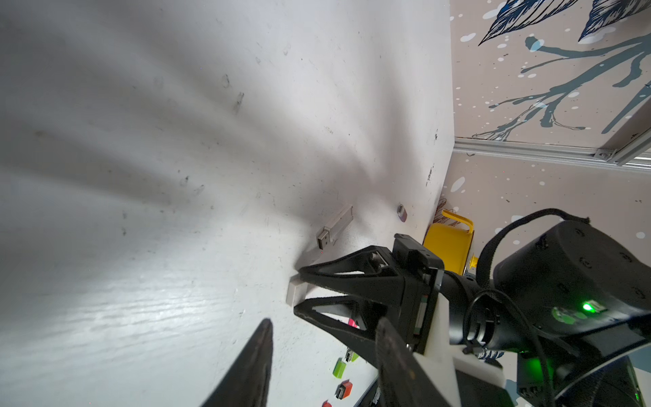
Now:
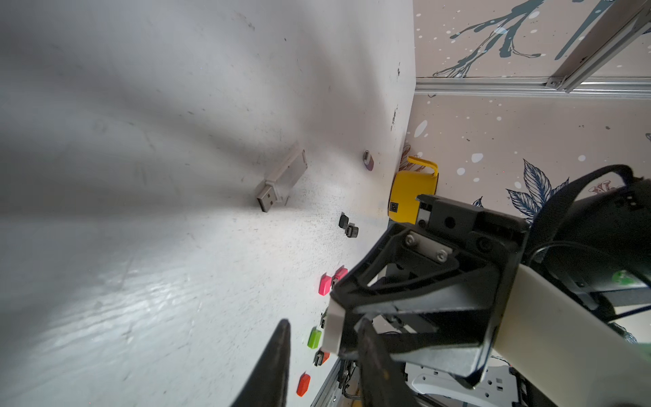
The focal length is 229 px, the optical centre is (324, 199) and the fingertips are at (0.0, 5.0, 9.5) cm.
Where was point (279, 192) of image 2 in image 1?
[332, 235]
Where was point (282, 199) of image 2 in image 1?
[333, 241]
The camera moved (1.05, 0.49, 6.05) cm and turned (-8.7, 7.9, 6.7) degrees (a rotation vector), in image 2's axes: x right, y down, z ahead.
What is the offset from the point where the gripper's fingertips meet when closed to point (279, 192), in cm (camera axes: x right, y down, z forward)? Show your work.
In image 1: (332, 235)
Lens distortion: small
With the camera's turn undone = (332, 235) rotated by (8.7, -7.9, -6.7) degrees = (303, 201)
Disparity in x = 303 - 279 = 24 px
Pixels from centre = 303 - 324 = -21 px
Depth = (focal length * move right - pixels from centre * move ahead) / disparity = (229 * 1.05 - (-21) * 6.05) / 24 = (240.45 - (-127.05)) / 24 = 367.5 / 24 = 15.3 cm
Right of the camera = (x - centre x) * depth / focal length = (279 - 324) * 15.3 / 229 = -3.0 cm
Down from the camera = (y - centre y) * depth / focal length = (192 - 199) * 15.3 / 229 = -0.5 cm
Offset = (right, down, depth) - fingertips = (-3.0, -0.5, 15.3) - (0.0, 5.0, 9.5) = (-3.0, -5.5, 5.8) cm
Would closing now pinch that exact spot? no
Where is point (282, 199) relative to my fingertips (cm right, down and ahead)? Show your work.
In image 1: (333, 241)
Lens distortion: small
With the camera's turn undone = (333, 241) rotated by (8.7, -7.9, -6.7) degrees = (304, 206)
Disparity in x = 304 - 282 = 22 px
Pixels from centre = 304 - 324 = -20 px
Depth = (focal length * move right - pixels from centre * move ahead) / disparity = (229 * 1.05 - (-20) * 6.05) / 22 = (240.45 - (-121)) / 22 = 361.45 / 22 = 16.4 cm
Right of the camera = (x - centre x) * depth / focal length = (282 - 324) * 16.4 / 229 = -3.0 cm
Down from the camera = (y - centre y) * depth / focal length = (199 - 199) * 16.4 / 229 = 0.0 cm
Offset = (right, down, depth) - fingertips = (-3.0, 0.0, 16.4) - (0.0, 5.0, 9.5) = (-3.0, -5.0, 6.9) cm
Would closing now pinch that exact spot? no
